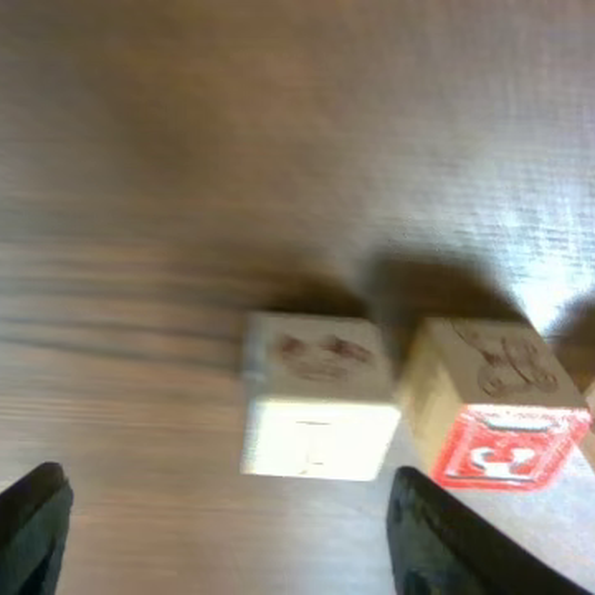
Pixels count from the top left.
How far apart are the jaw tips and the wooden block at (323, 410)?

I estimate 3.3 cm.

